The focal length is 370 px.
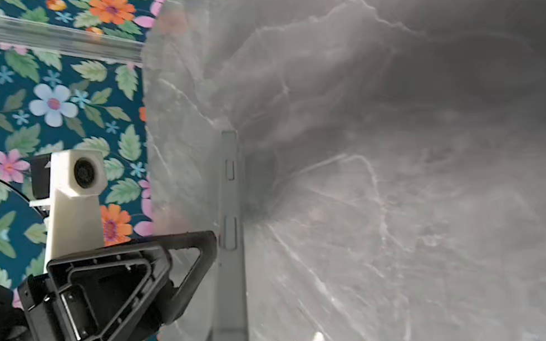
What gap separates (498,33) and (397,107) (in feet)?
0.203

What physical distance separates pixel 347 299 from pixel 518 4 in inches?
7.50

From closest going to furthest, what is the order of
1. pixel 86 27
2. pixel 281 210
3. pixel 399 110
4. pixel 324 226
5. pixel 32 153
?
pixel 399 110 < pixel 324 226 < pixel 281 210 < pixel 32 153 < pixel 86 27

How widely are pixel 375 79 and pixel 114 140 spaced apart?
68.2 cm

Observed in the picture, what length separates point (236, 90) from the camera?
433 millimetres

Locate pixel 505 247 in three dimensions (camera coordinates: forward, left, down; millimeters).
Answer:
(196, -111, 36)

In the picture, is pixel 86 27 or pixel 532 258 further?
pixel 86 27

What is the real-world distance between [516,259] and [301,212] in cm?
16.3

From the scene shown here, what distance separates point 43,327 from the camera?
0.189 m

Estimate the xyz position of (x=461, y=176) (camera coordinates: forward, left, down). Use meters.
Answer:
(0.217, -0.099, 0.004)

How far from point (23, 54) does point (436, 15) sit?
0.807m

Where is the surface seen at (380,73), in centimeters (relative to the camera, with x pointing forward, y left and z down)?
(26.4, -6.9, -5.9)

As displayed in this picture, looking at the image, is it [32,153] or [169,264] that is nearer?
[169,264]

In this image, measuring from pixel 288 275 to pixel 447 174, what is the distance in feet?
0.556

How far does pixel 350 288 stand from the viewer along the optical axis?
10.96 inches

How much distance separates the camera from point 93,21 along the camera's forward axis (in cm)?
75.4

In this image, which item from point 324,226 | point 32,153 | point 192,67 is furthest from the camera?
point 32,153

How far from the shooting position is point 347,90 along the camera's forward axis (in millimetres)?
289

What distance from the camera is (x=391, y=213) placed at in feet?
0.826

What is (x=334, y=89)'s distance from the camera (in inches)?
11.82

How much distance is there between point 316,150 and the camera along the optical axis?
315 mm

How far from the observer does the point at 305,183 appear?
32.5cm

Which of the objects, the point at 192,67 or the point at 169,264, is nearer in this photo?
the point at 169,264
